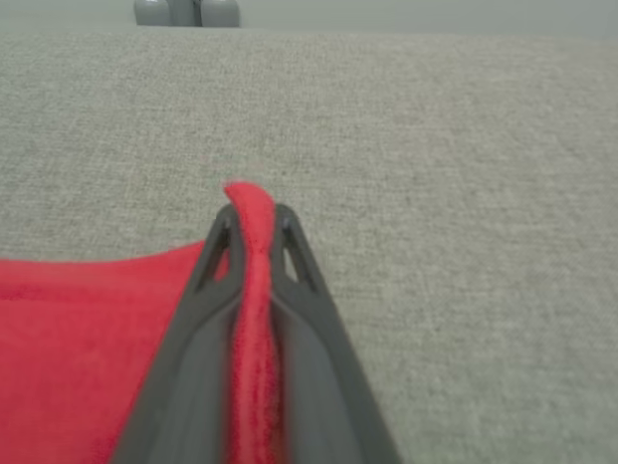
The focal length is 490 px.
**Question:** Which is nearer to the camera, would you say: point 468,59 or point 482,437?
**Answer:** Point 482,437 is closer to the camera.

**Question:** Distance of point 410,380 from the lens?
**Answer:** Approximately 10.8 centimetres.

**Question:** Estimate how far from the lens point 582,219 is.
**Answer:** I'd say 14.2 centimetres.

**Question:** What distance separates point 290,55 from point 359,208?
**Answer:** I get 9.3 centimetres.

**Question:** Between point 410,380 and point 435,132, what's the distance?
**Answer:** It comes to 8.8 centimetres.

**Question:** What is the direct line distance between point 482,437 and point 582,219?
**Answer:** The distance is about 7.2 centimetres.

